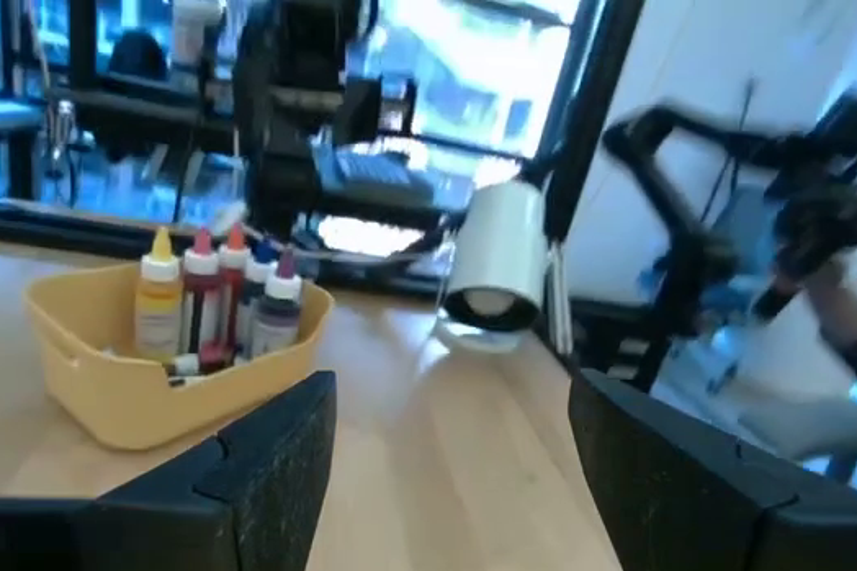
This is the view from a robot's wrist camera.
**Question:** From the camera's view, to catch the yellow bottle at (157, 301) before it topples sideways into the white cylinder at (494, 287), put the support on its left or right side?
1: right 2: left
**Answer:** 1

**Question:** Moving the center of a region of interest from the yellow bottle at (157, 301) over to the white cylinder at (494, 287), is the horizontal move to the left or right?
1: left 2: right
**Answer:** 2

